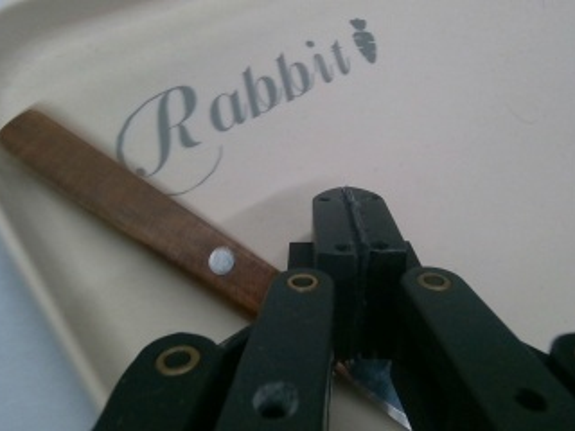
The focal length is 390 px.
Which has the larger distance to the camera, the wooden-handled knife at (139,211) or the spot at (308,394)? The wooden-handled knife at (139,211).
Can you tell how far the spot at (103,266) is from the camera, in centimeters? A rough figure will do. 10 centimeters.
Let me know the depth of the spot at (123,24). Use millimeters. 123 millimeters.
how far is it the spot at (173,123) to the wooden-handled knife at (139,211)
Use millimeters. 30 millimeters.
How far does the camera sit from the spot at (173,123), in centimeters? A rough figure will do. 12 centimeters.
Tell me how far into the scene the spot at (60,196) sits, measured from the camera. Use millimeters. 104 millimeters.
